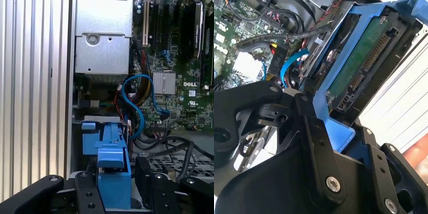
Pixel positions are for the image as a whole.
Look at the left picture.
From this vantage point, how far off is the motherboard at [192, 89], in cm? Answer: Around 35.1 cm
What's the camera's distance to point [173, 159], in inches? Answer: Around 14.0 in
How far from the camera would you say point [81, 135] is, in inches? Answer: Around 9.3 in
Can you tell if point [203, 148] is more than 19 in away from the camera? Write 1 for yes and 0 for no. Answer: 0
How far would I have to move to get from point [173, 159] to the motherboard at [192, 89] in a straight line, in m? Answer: Around 0.146 m
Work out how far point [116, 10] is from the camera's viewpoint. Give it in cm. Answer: Around 20.4 cm
